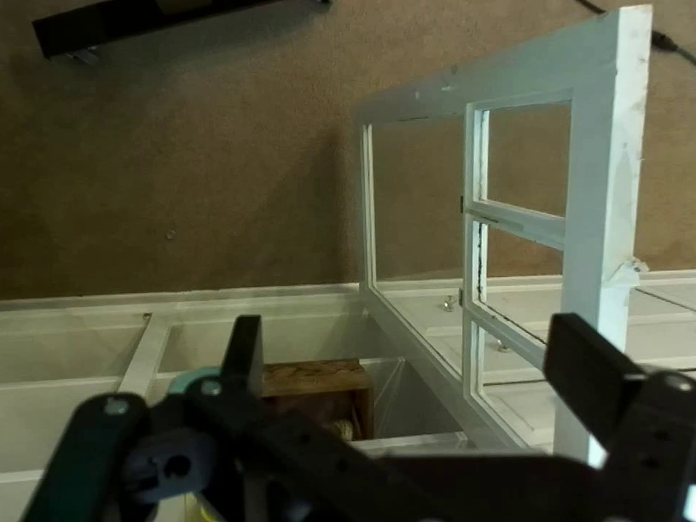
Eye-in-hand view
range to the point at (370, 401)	35.6in.
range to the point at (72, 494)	3.2in.
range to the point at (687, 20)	53.2in.
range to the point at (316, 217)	52.2in.
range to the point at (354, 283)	54.3in.
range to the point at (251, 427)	3.7in.
